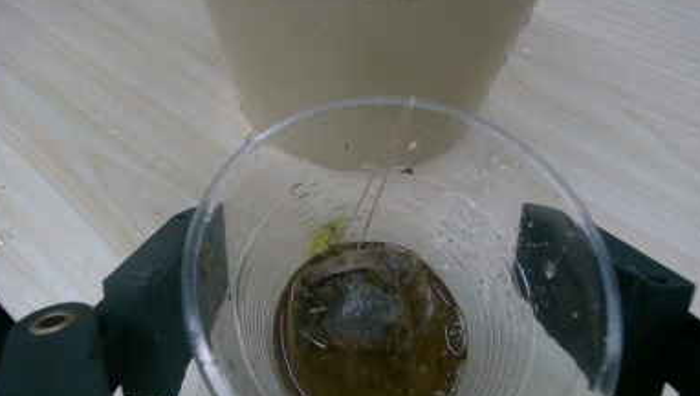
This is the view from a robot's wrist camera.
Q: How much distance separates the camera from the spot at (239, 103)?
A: roughly 208 mm
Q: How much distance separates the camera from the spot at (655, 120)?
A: roughly 216 mm
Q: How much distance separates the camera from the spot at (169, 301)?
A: roughly 68 mm
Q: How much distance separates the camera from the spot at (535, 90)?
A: roughly 224 mm
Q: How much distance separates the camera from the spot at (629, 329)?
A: roughly 67 mm
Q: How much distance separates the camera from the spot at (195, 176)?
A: roughly 183 mm
